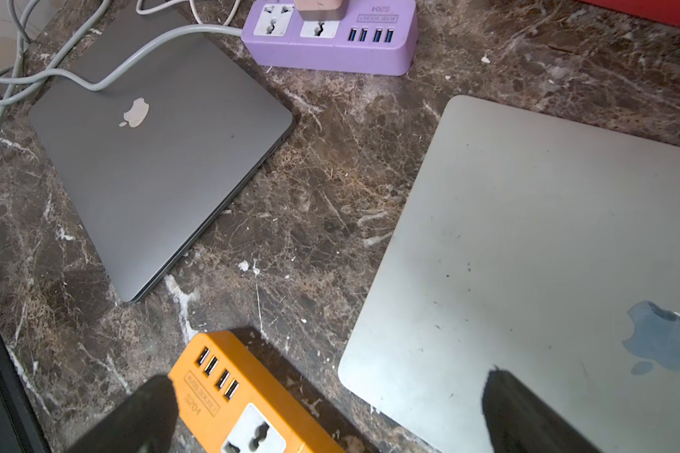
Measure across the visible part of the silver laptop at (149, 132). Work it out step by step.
True size ≈ 20.9 cm
Edges: (78, 213), (221, 52)
Apparent size = √((221 − 78)² + (213 − 52)²) = 215 px
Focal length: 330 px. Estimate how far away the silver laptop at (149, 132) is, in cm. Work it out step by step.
Depth = focal length × true size ÷ apparent size = 330 × 20.9 ÷ 215 = 32.1 cm
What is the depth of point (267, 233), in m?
0.28
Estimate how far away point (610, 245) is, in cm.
19.3
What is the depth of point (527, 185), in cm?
21.6
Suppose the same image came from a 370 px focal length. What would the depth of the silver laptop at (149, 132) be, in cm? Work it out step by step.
Depth = focal length × true size ÷ apparent size = 370 × 20.9 ÷ 215 = 36.0 cm
